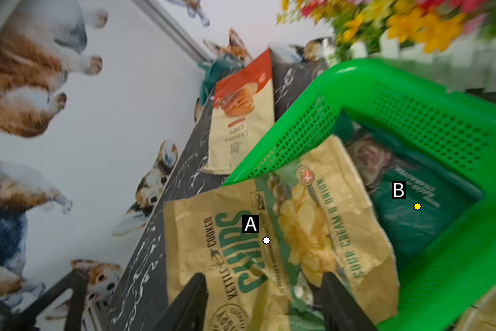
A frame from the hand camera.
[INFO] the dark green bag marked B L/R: right
